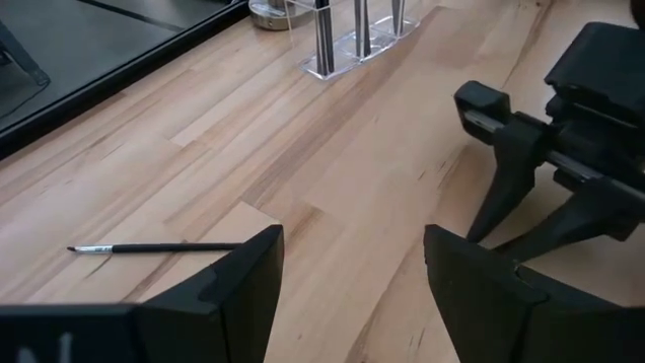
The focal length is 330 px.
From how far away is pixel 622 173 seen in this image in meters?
0.18

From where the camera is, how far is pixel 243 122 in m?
0.33

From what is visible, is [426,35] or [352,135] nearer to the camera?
[352,135]

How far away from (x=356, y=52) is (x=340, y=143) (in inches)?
6.14

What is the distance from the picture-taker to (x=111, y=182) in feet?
0.95

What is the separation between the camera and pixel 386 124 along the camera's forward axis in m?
0.32

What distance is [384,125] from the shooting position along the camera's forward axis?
318mm

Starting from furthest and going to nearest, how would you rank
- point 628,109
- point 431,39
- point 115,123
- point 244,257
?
point 431,39 > point 115,123 > point 628,109 > point 244,257

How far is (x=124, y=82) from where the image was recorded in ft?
1.30

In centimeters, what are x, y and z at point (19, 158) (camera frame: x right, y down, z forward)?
(-29.4, -2.2, 31.9)

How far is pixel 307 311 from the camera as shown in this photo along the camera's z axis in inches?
8.10

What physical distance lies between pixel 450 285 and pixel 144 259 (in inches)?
8.85

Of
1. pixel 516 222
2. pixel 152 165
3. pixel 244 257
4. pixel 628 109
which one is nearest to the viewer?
pixel 244 257

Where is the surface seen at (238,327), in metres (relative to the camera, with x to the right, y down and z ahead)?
(-0.017, 0.030, 0.066)

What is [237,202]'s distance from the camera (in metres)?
0.27

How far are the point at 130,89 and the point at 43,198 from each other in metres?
0.16

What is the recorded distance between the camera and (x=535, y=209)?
9.62 inches

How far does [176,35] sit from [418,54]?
31.9 cm

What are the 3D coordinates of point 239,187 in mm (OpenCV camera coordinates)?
(-69, 5, 276)

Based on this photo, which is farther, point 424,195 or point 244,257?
point 424,195

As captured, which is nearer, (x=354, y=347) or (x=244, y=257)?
(x=244, y=257)

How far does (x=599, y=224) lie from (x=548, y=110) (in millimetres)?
79
